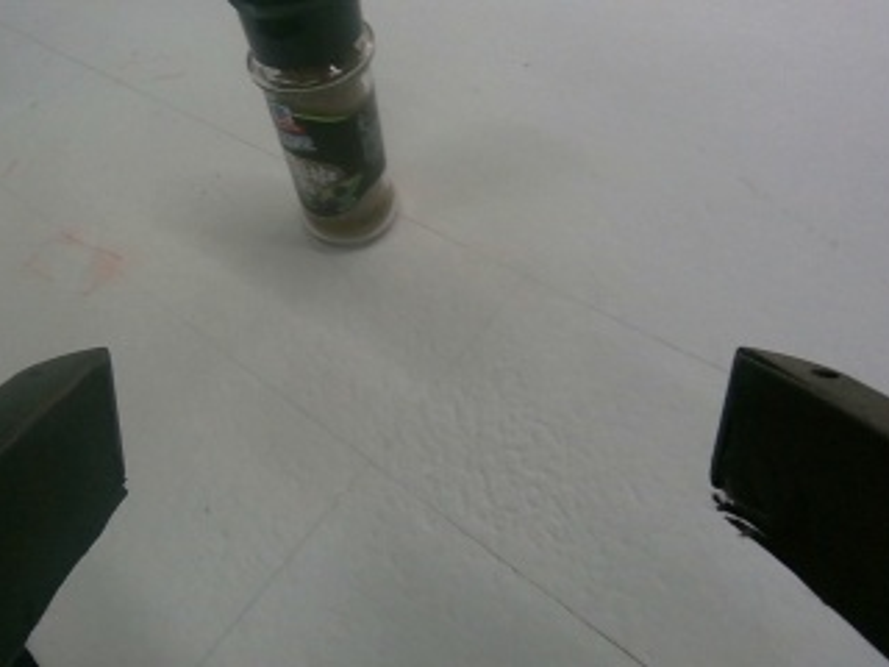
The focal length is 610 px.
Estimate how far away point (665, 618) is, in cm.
16.0
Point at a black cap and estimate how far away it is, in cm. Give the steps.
Location: (301, 31)
Endpoints: (248, 34), (359, 34)
Apparent span = 359 - 248 = 111 px
Real span ≈ 3.3 cm
Distance = focal length × real span / apparent span = 610 × 3.3 / 111 = 18.1 cm
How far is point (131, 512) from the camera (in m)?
0.200
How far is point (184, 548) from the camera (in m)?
0.191
